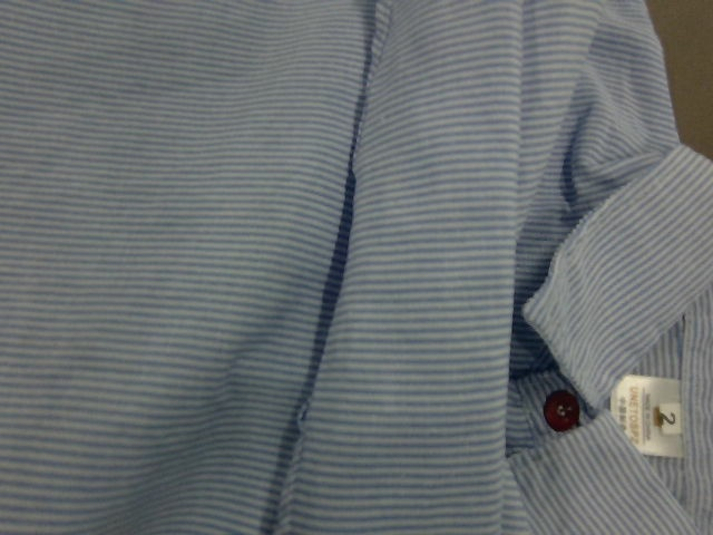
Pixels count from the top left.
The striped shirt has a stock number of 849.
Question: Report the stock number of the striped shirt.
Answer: The striped shirt's stock number is 849.

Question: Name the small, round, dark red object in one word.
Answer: Button

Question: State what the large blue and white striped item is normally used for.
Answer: wearing on the upper body

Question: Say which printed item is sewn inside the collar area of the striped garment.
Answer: a white label

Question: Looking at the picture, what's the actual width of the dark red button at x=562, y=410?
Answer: Roughly 1.2 cm

